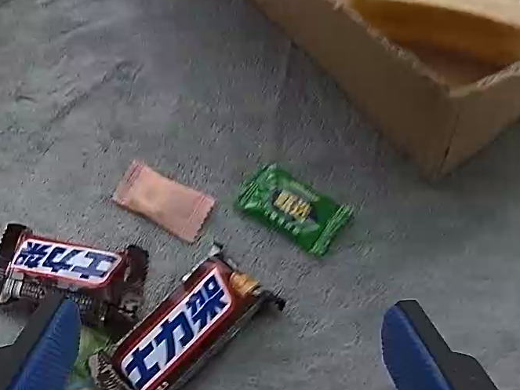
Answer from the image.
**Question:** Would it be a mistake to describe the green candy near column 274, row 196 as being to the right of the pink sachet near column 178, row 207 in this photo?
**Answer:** no

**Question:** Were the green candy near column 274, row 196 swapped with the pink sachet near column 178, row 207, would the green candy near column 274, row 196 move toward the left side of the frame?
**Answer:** yes

